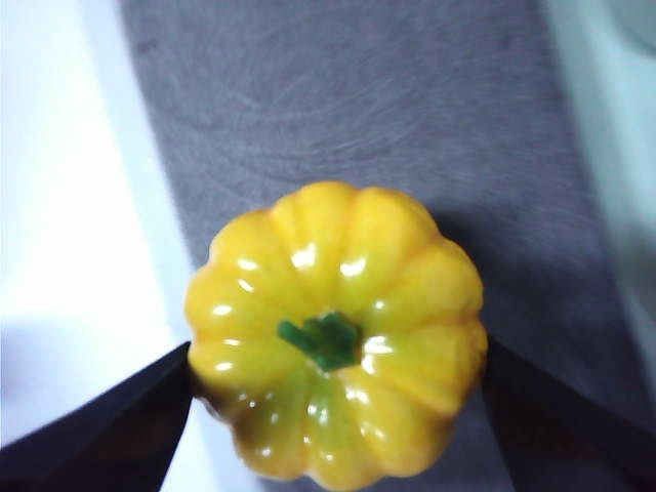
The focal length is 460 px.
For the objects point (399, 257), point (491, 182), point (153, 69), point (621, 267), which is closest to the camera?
point (399, 257)

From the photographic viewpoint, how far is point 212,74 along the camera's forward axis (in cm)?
19.0

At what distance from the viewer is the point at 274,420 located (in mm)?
94

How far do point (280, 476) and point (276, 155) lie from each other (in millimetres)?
124

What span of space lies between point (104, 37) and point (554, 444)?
22.1 centimetres

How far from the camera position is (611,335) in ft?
0.555

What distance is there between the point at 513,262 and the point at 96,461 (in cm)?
14.5

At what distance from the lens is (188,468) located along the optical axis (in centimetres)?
19.3

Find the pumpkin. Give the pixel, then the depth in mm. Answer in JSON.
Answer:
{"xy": [333, 332], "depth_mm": 91}

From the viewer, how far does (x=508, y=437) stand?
0.101 metres

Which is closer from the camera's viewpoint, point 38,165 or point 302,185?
point 302,185

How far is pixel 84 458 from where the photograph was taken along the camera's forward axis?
76 mm

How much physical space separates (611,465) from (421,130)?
0.132 metres

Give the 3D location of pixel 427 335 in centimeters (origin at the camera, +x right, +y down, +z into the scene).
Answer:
(1.9, 1.9, 9.5)

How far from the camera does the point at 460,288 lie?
98 millimetres

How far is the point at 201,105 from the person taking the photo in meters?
0.192

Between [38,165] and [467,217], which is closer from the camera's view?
[467,217]

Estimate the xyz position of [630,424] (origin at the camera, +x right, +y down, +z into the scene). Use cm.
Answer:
(5.1, 3.1, 8.0)
